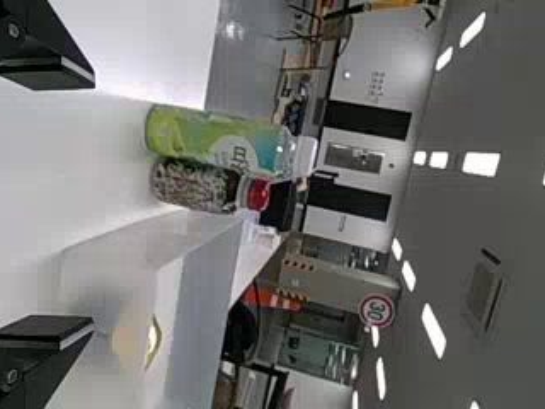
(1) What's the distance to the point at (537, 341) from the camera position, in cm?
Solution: ~303.4 centimeters.
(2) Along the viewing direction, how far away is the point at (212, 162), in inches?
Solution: ~15.2 inches.
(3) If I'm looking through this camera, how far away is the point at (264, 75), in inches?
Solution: ~153.7 inches.
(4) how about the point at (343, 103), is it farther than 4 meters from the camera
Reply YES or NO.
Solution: YES.
